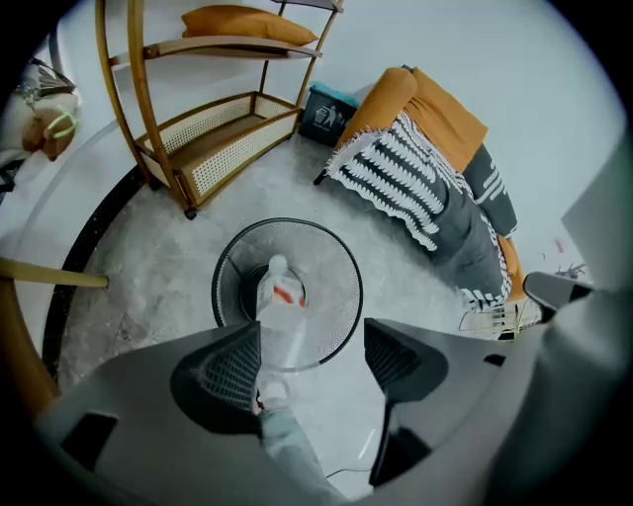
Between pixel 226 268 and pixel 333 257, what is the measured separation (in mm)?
186

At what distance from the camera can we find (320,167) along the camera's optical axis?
2.363 feet

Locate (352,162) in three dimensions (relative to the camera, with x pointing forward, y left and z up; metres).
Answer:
(0.405, -0.113, 0.267)

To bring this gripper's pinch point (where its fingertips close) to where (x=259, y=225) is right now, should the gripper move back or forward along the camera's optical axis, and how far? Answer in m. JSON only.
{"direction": "forward", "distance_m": 0.106}

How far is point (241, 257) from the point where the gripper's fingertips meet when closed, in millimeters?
172

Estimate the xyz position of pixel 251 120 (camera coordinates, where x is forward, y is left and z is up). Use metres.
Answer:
(0.609, 0.337, 0.700)

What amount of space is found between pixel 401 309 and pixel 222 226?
0.80m

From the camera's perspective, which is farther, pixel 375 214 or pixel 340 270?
pixel 375 214

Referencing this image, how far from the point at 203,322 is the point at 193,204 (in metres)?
0.35

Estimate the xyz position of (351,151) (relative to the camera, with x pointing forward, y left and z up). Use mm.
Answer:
(379, -105, 287)

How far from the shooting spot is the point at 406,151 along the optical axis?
35.4cm

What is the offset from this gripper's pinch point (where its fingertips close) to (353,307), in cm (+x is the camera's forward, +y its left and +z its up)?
(14.5, -6.1, -4.9)

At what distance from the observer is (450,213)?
417 mm

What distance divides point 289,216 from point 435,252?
65.9 cm

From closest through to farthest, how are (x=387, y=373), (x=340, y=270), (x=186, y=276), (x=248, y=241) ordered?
1. (x=387, y=373)
2. (x=248, y=241)
3. (x=340, y=270)
4. (x=186, y=276)

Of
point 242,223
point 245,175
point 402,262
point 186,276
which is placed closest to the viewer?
point 186,276

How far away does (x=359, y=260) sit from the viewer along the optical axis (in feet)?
1.99

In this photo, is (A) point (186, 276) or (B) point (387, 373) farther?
(A) point (186, 276)

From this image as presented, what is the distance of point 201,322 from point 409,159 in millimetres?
764

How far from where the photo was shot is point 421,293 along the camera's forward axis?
0.70 metres

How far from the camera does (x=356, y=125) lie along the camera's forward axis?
1.110ft

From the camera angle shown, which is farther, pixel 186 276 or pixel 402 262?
pixel 402 262

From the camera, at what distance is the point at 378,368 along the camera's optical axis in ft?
0.23

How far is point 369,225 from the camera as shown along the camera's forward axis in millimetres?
700

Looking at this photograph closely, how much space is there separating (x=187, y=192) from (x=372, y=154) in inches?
21.47

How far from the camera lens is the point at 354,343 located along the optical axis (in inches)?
19.19

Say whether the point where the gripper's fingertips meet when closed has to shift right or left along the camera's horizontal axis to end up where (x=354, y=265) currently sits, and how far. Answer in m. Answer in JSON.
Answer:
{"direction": "right", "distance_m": 0.064}
